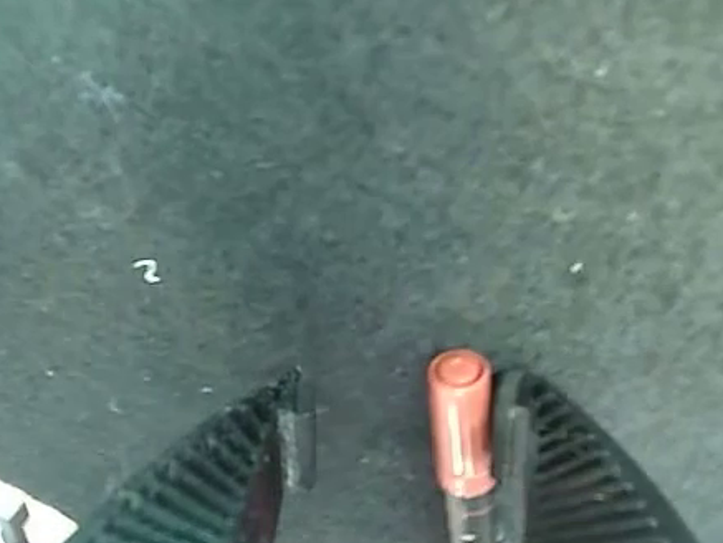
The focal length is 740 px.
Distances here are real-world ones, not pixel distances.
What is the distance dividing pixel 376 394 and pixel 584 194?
0.176 feet

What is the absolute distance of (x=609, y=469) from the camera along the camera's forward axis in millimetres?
98

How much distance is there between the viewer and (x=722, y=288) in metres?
0.106

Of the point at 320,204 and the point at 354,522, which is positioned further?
the point at 354,522

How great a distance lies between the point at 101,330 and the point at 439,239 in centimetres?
6.8

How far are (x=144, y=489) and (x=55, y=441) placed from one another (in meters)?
0.078

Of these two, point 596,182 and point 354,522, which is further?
point 354,522

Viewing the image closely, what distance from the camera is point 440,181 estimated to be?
10.6cm

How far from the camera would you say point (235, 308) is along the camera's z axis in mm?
129

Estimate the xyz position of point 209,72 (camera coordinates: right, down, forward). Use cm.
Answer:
(-2.1, -2.8, 10.4)

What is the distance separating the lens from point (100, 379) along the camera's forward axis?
0.486 ft

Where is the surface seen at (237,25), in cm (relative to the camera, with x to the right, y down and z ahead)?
(-1.6, -3.2, 9.9)

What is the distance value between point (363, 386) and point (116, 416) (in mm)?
55

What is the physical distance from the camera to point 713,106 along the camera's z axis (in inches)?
3.62

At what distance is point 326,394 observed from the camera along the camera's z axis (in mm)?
137

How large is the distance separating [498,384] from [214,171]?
0.056m

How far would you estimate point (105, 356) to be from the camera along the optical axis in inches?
5.65

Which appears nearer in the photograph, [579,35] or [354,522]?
[579,35]

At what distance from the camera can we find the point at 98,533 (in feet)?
0.285

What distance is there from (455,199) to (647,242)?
0.028 m

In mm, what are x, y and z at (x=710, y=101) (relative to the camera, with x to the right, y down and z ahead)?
(43, -21, 92)
